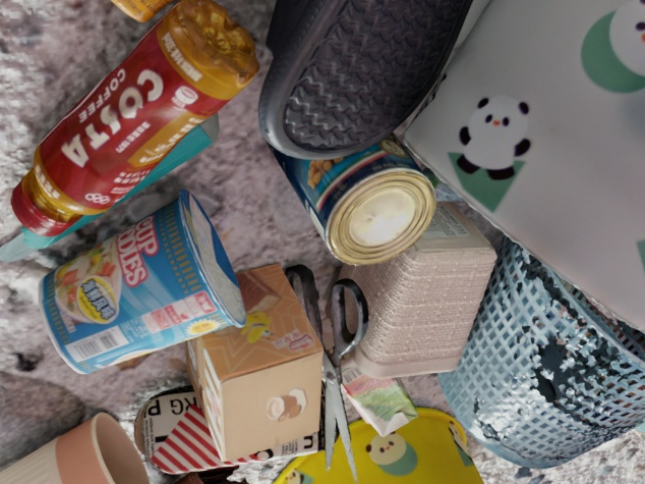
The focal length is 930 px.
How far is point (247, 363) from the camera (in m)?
0.65
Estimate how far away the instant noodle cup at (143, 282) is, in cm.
60.8
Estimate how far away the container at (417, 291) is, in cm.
71.4
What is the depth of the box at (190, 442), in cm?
75.8
